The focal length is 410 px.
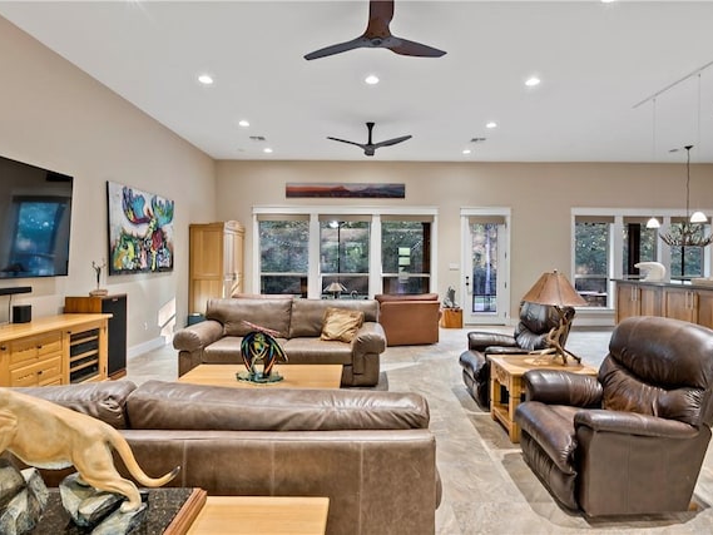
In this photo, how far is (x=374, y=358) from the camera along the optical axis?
404 cm

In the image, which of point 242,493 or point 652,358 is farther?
point 652,358

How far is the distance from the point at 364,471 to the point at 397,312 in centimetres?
487

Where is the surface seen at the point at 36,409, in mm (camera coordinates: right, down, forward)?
(-691, 307, 918)

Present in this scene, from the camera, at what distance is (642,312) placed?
517 cm

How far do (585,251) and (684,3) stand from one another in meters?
5.98

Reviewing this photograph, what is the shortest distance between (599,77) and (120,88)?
17.6 ft

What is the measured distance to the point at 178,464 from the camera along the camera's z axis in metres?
1.32

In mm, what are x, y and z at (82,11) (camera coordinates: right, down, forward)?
(-2205, -2056, 3400)

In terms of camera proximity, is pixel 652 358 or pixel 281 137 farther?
pixel 281 137

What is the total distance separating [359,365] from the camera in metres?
4.03

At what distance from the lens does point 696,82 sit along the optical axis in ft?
14.5

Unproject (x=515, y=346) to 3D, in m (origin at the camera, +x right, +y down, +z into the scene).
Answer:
(1.53, 0.76, 3.93)

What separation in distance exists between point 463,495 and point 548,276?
5.56 ft

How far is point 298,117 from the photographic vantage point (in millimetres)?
5795

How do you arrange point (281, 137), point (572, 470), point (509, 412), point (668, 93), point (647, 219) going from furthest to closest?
1. point (647, 219)
2. point (281, 137)
3. point (668, 93)
4. point (509, 412)
5. point (572, 470)

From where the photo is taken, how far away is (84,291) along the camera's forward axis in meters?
4.54

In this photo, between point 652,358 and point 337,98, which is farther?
point 337,98

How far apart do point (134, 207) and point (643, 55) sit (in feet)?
19.5

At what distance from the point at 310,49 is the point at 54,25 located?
216cm

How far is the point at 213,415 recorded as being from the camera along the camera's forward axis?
4.58 ft

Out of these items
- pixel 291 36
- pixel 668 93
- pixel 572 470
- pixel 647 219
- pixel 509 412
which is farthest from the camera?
pixel 647 219

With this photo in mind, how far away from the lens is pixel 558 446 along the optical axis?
2.08m
